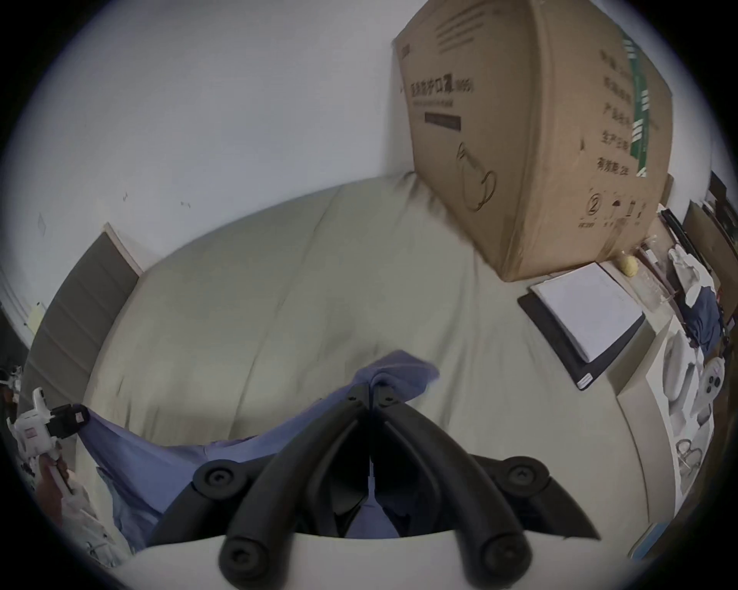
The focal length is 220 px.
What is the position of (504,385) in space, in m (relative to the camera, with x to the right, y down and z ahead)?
(0.158, 0.105, 0.208)

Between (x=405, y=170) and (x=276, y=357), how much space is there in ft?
2.438

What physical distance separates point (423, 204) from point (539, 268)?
326 mm

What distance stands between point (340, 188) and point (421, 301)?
22.25 inches

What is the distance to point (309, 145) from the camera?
614 mm

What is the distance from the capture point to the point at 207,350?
319 mm

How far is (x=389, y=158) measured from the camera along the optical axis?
68.1 cm

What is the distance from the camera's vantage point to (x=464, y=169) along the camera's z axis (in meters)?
0.349

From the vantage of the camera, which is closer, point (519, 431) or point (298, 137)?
point (519, 431)

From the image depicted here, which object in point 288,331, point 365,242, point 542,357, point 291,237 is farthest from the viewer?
point 291,237

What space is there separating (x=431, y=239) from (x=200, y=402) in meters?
0.505

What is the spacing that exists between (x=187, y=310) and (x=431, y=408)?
0.556 metres

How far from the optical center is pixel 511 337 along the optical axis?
9.69 inches

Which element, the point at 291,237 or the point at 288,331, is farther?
the point at 291,237

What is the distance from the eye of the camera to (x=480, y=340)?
25.4cm

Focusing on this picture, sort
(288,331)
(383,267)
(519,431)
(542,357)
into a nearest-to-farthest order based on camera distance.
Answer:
(519,431) → (542,357) → (288,331) → (383,267)

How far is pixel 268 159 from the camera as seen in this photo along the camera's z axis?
2.038ft

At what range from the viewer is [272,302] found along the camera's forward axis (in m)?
0.367

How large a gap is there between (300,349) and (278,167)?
0.679m

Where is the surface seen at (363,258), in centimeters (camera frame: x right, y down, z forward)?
(-1.0, -6.9, 40.2)

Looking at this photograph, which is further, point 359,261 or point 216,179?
point 216,179

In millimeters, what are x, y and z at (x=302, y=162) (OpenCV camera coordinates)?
(-232, -465, 653)

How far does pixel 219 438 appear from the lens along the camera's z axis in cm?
21.1
